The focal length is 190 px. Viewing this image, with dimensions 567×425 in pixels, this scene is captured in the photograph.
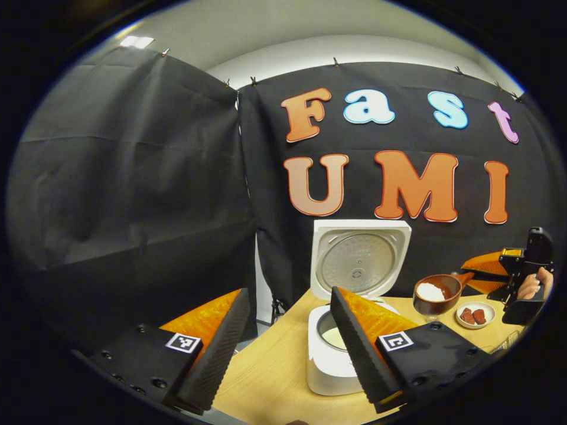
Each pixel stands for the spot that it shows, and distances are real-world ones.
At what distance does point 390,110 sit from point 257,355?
1158mm

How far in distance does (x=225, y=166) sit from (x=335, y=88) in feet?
2.484

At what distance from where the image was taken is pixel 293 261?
1.113m

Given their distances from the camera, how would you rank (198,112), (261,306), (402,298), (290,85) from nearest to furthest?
(402,298) → (198,112) → (290,85) → (261,306)

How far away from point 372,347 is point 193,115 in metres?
1.024

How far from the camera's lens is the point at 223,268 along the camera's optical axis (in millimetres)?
860

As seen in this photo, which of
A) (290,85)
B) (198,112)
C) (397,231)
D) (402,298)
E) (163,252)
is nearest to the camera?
(397,231)

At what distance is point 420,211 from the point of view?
0.617 meters

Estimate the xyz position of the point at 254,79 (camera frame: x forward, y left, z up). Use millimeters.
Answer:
(1037, 211, 1101)

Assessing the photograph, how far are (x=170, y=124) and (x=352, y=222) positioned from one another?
31.39 inches

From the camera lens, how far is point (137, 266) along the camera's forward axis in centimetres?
45.0

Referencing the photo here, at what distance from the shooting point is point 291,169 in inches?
38.11

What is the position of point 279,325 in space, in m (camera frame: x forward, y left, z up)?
(0.563, 0.017, -0.458)

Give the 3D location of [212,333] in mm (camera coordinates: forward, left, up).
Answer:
(76, 38, -73)

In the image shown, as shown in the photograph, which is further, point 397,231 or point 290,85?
point 290,85

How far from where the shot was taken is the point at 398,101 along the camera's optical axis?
59.5cm

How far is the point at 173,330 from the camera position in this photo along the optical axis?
0.071m

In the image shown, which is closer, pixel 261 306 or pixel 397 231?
pixel 397 231

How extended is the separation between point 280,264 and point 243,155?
0.802m

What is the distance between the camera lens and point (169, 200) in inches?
24.13

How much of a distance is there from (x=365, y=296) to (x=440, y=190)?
54.9 cm

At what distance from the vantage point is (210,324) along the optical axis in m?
0.085

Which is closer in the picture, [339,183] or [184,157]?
[184,157]
